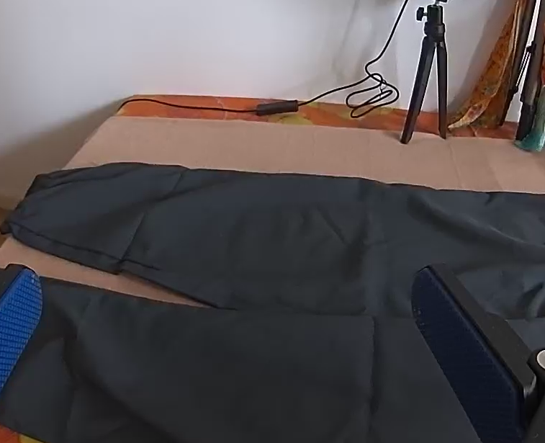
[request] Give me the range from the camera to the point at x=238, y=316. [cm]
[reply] I'd say 37.9 cm.
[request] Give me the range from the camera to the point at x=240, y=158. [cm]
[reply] I'd say 60.5 cm.
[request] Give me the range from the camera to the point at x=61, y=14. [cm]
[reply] I'd say 68.6 cm.
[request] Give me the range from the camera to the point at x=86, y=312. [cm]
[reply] I'd say 36.8 cm.
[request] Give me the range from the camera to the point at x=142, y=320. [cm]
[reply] I'd say 37.6 cm.
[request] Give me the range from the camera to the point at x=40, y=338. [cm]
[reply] I'd say 34.9 cm.
